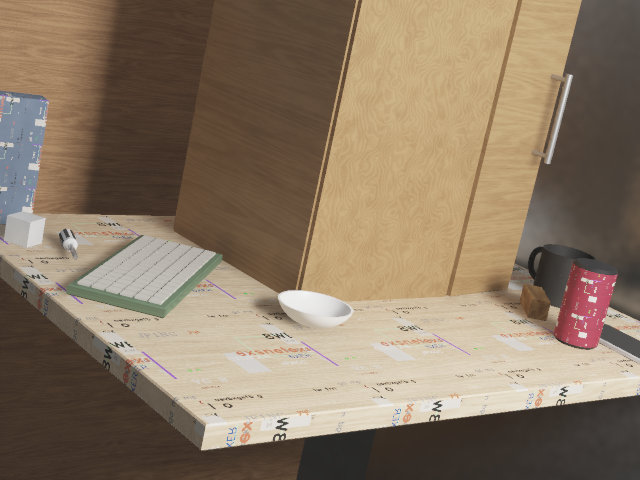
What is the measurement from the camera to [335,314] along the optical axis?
161.3cm

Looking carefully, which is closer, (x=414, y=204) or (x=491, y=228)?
(x=414, y=204)

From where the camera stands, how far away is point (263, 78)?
5.619 feet

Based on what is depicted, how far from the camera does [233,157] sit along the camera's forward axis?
1.770 metres

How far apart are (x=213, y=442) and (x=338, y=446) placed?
1.744 m

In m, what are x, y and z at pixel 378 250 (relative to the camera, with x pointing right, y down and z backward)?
(0.085, 0.015, -1.725)

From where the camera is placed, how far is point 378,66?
5.282 feet

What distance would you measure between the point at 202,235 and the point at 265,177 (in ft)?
0.592

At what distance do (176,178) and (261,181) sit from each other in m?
0.544

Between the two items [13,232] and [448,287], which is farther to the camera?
[448,287]

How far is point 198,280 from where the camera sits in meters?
1.639

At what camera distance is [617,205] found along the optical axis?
6.569 feet

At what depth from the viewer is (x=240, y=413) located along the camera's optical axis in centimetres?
125.1

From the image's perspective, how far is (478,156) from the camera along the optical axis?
1794 millimetres

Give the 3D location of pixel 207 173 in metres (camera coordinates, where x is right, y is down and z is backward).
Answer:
(-0.173, -0.102, -1.821)

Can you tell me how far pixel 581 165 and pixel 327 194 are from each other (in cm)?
62.5

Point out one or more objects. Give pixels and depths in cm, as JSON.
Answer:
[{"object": "screwdriver", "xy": [69, 241], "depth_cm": 166.5}, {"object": "can", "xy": [585, 303], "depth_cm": 170.7}]

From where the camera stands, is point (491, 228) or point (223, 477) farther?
point (223, 477)
